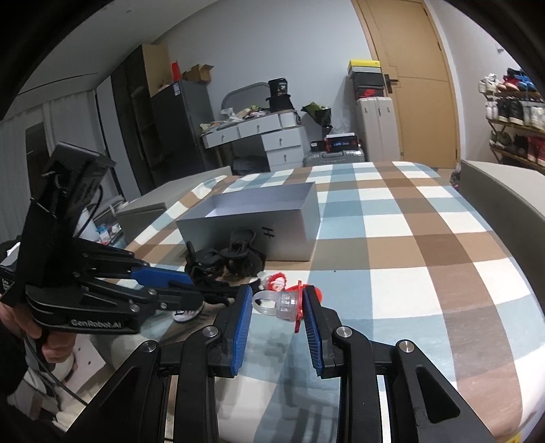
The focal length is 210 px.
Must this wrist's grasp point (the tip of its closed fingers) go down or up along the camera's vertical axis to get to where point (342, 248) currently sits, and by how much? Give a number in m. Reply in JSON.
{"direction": "up", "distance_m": 0.022}

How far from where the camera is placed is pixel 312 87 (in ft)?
5.592

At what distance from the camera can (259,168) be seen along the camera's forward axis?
205.5cm

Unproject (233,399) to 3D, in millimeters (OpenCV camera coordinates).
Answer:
(-31, 113, 112)

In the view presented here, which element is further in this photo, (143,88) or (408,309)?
(143,88)

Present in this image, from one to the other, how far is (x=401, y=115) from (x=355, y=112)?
0.489 m

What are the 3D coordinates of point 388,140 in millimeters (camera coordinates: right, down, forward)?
(883, -767, 1385)

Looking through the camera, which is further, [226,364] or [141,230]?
[141,230]

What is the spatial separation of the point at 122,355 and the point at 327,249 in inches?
10.50

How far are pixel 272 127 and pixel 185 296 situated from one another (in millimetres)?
1769

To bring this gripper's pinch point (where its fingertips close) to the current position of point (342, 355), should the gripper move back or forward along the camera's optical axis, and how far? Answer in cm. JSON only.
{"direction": "back", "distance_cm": 6.2}

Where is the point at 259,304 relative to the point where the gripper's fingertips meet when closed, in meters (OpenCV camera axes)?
(-0.013, 0.007, 0.003)

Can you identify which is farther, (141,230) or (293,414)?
(141,230)

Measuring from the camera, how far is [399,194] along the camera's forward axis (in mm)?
338

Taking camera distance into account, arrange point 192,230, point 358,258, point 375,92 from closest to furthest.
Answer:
point 358,258, point 192,230, point 375,92

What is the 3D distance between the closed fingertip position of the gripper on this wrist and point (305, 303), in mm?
28

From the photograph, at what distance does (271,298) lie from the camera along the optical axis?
0.122m

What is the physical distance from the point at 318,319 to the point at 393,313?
0.101 meters

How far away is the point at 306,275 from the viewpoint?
0.707ft

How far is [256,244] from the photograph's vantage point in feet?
0.802

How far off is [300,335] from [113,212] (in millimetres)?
1864

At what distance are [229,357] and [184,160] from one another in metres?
2.316

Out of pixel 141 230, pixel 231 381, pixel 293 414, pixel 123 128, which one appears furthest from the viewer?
pixel 123 128

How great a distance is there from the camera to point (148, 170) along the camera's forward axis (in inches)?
89.37

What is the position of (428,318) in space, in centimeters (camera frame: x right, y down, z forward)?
(12.2, 6.6, 12.9)

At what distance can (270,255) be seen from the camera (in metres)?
0.246

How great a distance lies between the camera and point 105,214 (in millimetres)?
1284
